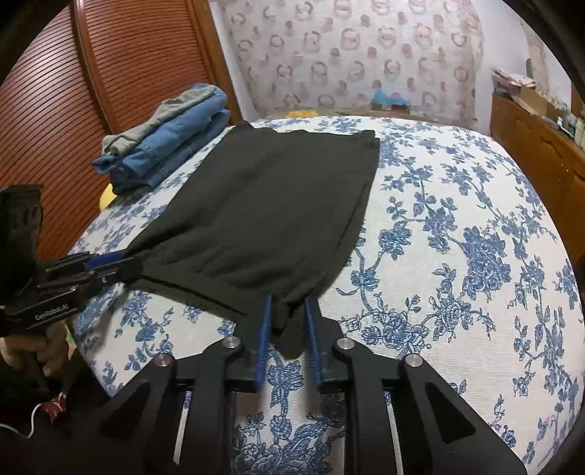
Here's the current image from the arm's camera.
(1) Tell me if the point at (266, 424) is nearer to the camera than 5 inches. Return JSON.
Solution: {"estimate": true}
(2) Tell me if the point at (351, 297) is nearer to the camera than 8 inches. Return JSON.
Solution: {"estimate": true}
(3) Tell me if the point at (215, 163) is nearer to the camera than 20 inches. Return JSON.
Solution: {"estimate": true}
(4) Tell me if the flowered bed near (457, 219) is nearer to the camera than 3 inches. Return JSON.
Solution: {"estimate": false}
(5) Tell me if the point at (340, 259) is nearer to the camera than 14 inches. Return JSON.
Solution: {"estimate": true}
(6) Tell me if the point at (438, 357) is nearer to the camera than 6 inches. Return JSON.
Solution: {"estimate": true}
